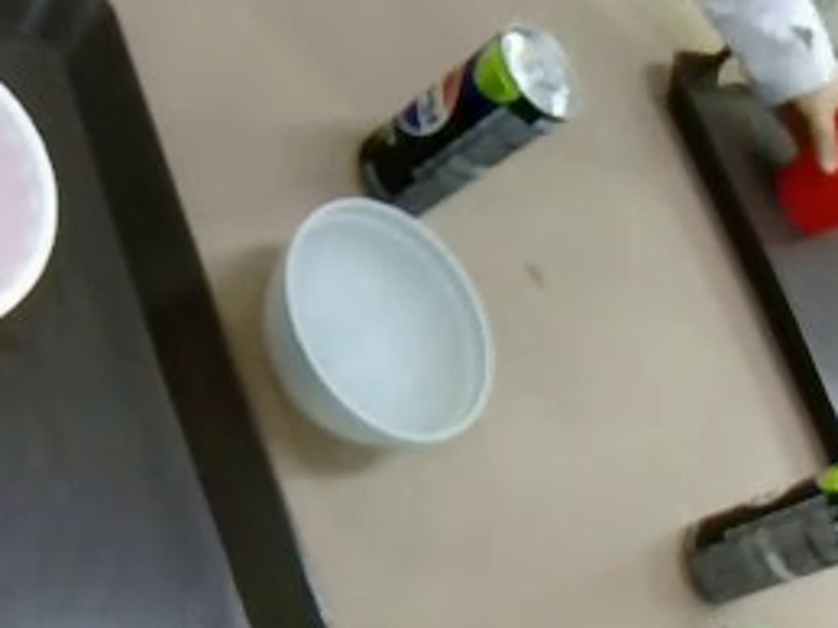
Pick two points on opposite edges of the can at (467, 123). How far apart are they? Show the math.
Physical size ≈ 4.7 cm
Edges: (437, 85), (497, 161)
Size in the image = √((497 - 437)² + (161 - 85)²) = 97 px
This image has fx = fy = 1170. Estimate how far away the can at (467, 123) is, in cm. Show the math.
Distance = focal length · physical size / size in the image = 1170 · 4.7 / 97 = 56.7 cm
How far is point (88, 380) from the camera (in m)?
0.45
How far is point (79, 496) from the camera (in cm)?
42.1
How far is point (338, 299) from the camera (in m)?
0.54
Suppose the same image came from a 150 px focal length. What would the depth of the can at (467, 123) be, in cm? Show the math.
Distance = focal length · physical size / size in the image = 150 · 4.7 / 97 = 7.3 cm
